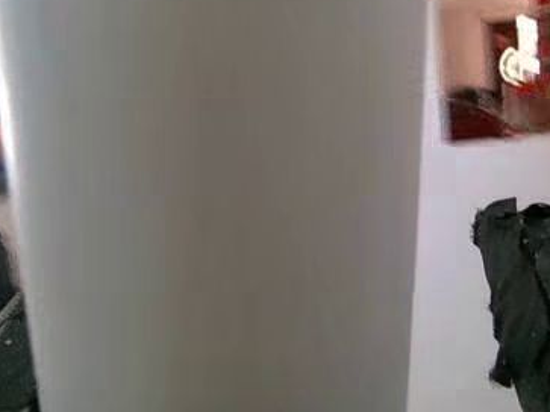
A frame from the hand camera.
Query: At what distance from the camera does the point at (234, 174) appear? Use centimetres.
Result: 4.5
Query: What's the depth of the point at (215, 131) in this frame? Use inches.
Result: 1.7
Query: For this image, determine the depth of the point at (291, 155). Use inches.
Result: 1.8
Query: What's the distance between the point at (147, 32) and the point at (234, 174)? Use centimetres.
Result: 1.2
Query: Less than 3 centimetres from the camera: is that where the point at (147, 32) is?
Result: No
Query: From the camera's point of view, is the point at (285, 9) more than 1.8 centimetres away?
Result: Yes
